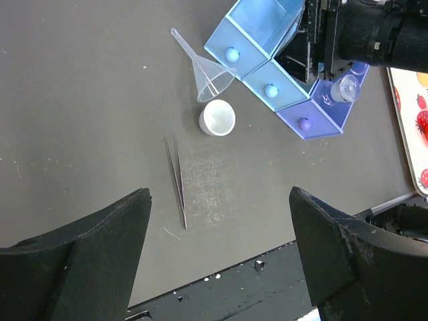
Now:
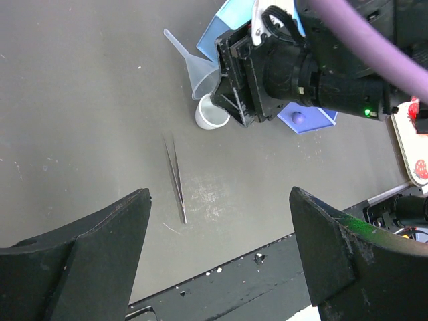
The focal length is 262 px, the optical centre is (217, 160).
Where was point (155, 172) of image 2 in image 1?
[157, 176]
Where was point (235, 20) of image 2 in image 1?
[244, 20]
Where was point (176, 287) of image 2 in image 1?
[174, 292]
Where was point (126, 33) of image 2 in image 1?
[132, 31]
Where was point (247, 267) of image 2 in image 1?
[246, 274]
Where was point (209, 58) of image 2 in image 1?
[217, 60]
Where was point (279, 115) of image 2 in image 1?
[285, 120]
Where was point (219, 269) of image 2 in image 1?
[218, 275]
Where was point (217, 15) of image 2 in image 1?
[226, 16]
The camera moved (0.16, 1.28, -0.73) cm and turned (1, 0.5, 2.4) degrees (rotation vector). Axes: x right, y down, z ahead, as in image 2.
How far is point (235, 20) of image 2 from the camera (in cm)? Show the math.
Match in image 1: (244, 20)
Lens distortion: small
With the camera's turn undone = (244, 20) rotated by (-1, -0.5, -2.4) degrees = (236, 25)
Parallax in y = 25 - 20 = 5 px, too small to triangulate
Depth by eye ~ 41.2 cm
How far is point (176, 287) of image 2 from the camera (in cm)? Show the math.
Match in image 1: (174, 292)
Lens distortion: small
With the camera's turn undone = (174, 292) rotated by (-1, -0.5, -2.4) degrees = (177, 300)
Parallax in y = 300 - 287 = 13 px
Pixels from centre = 300 - 160 = 140 px
Depth = (focal length * move down - pixels from centre * move ahead) / parallax = (262 * 1.28 - 140 * (-0.73)) / 13 = (335.36 - (-102.2)) / 13 = 437.56 / 13 = 33.7 cm
